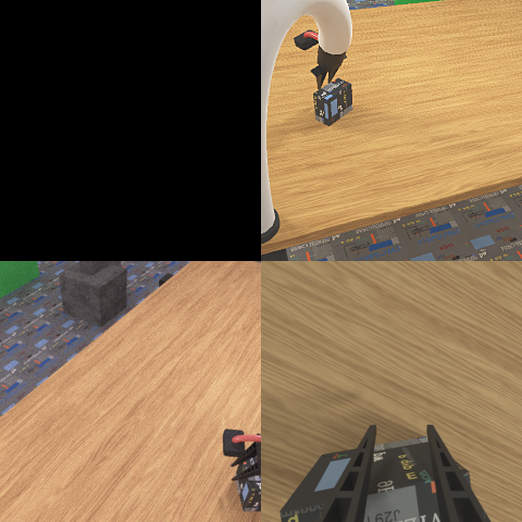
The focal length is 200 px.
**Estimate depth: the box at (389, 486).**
approximately 10.5 cm

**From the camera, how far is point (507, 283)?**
approximately 20.4 cm

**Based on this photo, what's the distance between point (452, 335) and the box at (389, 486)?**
approximately 15.5 cm

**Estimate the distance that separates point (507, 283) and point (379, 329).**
approximately 14.6 cm

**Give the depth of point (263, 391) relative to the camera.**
approximately 17.8 cm

